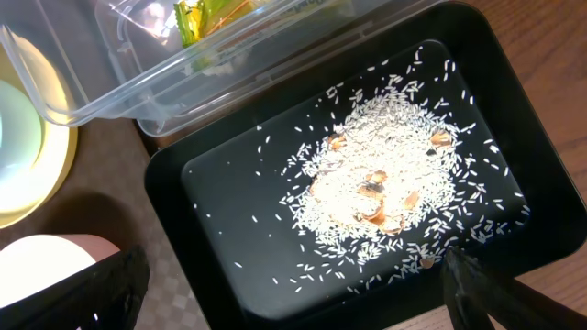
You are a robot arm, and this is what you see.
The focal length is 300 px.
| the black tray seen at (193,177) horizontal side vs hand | left |
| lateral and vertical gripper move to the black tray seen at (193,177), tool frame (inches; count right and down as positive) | (-3.5, 2.0) |
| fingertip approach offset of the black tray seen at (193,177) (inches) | 6.4 |
